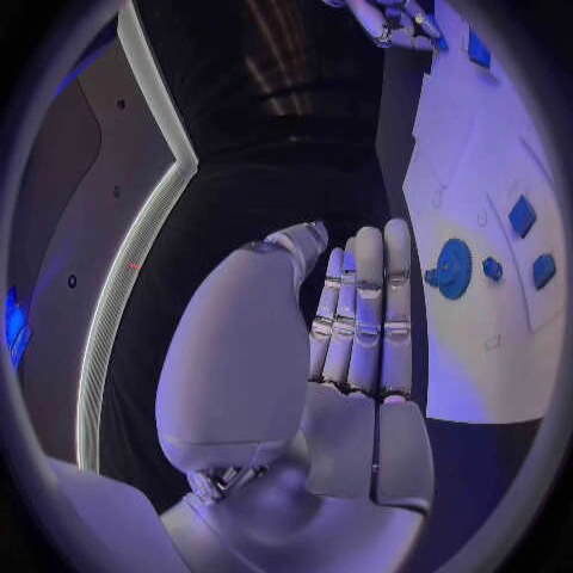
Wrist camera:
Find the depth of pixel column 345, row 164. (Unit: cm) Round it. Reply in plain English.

Relative to the camera, pixel column 345, row 164 sits at a depth of 87 cm.

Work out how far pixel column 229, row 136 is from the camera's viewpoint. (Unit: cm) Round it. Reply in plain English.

Pixel column 229, row 136 has a depth from the camera of 109 cm.

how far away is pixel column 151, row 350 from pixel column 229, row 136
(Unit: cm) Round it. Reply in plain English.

The estimated distance from pixel column 151, row 350 to pixel column 229, row 136 is 144 cm.

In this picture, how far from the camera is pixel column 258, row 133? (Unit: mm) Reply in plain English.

Pixel column 258, row 133 sits 1049 mm from the camera.

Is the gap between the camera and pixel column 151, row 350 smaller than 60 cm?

No.

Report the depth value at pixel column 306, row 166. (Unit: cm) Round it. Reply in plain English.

Pixel column 306, row 166 appears at a camera distance of 94 cm.

